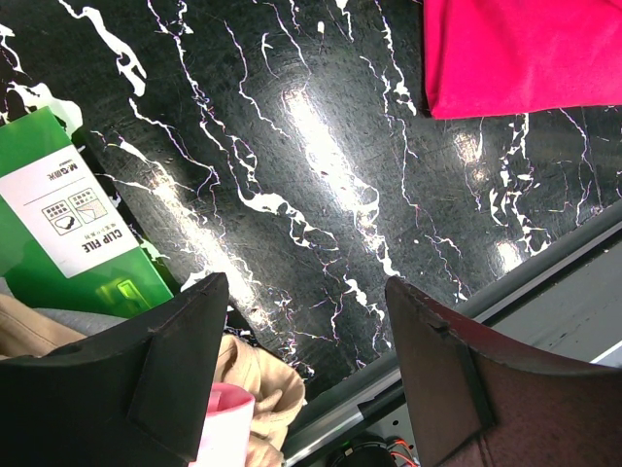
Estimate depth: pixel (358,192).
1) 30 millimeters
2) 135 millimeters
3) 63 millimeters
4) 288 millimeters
4

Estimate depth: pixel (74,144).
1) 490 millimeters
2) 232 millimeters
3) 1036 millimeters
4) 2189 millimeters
2

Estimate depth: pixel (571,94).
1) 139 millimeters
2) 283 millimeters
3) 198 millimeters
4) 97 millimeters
2

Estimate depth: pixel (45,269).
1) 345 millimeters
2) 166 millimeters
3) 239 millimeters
3

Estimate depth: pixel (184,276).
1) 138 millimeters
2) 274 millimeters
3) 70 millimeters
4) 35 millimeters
2

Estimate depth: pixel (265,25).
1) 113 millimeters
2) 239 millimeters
2

